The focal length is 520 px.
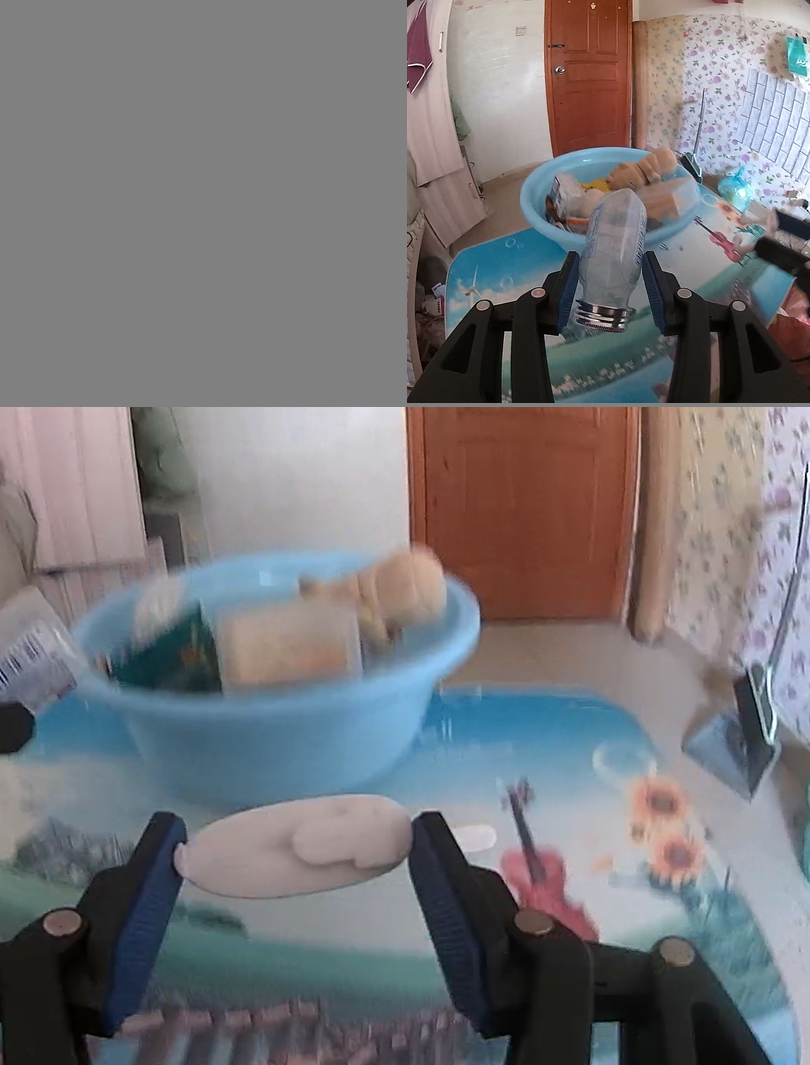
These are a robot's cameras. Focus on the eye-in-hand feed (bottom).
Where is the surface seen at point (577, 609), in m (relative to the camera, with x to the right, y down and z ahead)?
(0.678, -0.463, 1.861)

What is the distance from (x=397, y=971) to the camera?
199 millimetres

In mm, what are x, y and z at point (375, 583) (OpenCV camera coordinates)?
(-14, -81, 264)

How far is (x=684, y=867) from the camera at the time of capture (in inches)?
9.73

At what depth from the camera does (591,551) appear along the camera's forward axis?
68.45 inches

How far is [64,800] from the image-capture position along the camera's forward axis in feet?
0.86

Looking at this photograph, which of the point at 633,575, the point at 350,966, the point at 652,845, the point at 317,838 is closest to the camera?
the point at 317,838

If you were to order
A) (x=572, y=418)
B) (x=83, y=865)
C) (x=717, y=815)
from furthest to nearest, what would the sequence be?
(x=572, y=418)
(x=717, y=815)
(x=83, y=865)

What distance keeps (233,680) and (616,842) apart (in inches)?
8.50

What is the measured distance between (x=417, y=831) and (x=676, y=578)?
6.158 feet

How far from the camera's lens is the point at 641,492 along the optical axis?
1602 millimetres

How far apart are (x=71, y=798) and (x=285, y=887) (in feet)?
0.75

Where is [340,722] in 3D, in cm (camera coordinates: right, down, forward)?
(-2.9, -0.6, 22.8)

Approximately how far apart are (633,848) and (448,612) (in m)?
0.17

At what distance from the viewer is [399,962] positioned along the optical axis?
203 millimetres

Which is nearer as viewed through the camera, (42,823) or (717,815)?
(42,823)

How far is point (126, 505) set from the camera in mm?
771

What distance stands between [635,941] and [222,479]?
1.62 m

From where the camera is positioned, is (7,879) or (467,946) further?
(7,879)

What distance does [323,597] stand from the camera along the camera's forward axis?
0.930ft

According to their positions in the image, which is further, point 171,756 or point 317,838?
point 171,756

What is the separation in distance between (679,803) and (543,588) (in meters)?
1.64

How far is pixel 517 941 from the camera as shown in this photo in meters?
0.08
